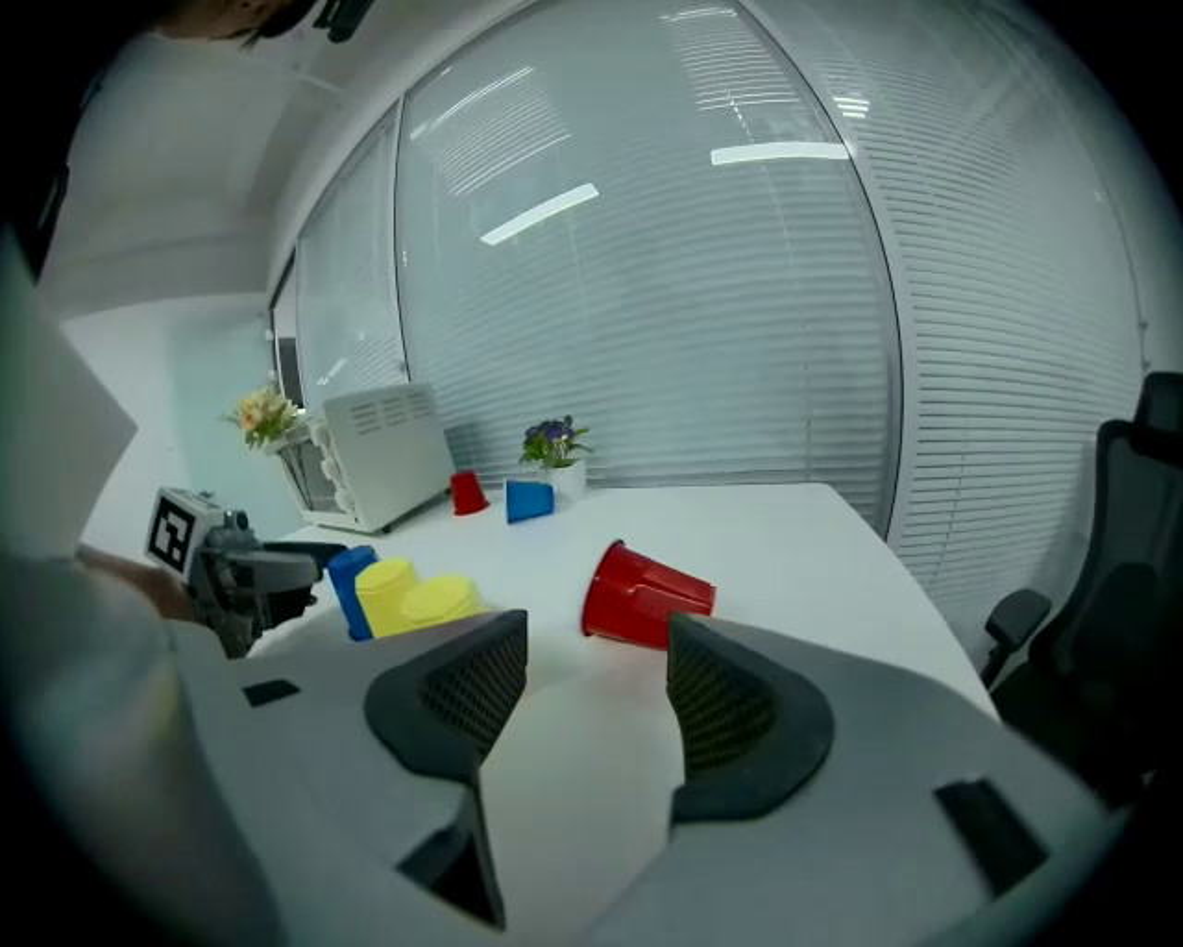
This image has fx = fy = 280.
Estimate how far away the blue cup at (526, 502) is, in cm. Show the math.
Actual size ≈ 7.2 cm
Edge pixels: (507, 502), (553, 502)
Apparent size = 553 - 507 = 46 px
Depth = focal length × actual size / apparent size = 280 × 7.2 / 46 = 43.8 cm
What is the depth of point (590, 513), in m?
0.43
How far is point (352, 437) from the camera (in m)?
0.40
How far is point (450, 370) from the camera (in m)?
0.64
